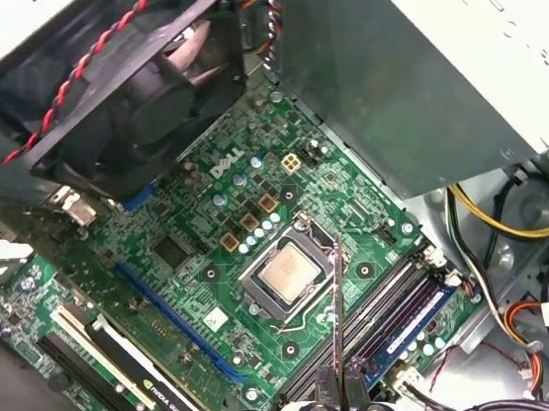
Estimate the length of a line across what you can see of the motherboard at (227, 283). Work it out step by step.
Actual span ≈ 23.9 cm
Edges: (65, 374), (385, 195)
Apparent span = √((385 − 65)² + (374 − 195)²) = 367 px
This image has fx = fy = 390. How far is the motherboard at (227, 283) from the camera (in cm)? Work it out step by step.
Distance from the camera = focal length × actual span / apparent span = 390 × 23.9 / 367 = 25.4 cm
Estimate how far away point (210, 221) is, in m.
0.266
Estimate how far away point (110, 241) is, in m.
0.257
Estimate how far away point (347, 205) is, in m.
0.279
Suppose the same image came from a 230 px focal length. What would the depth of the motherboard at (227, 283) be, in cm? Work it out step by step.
Distance from the camera = focal length × actual span / apparent span = 230 × 23.9 / 367 = 15.0 cm
